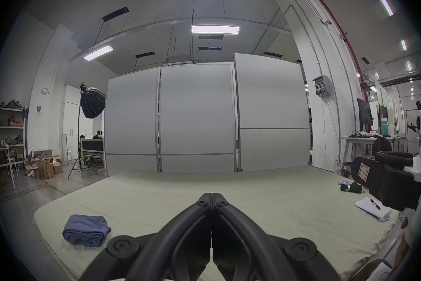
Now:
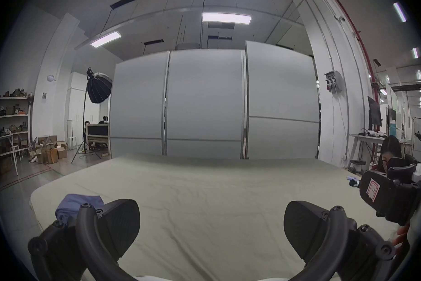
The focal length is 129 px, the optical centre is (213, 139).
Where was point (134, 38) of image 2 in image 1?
[126, 51]
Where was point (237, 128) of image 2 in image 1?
[229, 141]
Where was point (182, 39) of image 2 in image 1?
[172, 51]
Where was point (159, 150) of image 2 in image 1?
[154, 165]
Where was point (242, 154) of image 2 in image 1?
[235, 166]
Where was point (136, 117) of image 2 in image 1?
[131, 133]
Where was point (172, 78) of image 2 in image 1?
[164, 93]
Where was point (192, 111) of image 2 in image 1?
[184, 126]
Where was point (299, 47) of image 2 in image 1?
[287, 53]
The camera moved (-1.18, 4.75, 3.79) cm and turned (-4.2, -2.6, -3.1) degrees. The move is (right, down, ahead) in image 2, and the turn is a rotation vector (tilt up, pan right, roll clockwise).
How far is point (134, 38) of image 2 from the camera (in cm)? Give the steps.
Same point in image 1: (126, 51)
Lens distortion: too large to triangulate
Depth ≈ 463.6 cm
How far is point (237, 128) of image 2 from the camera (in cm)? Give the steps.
Same point in image 1: (229, 141)
Lens distortion: small
Without the rotation = (229, 141) rotated by (4.2, 2.6, 3.1) degrees = (235, 133)
Shift in y = 133 − 128 = 5 px, too small to triangulate
Depth ≈ 157.2 cm
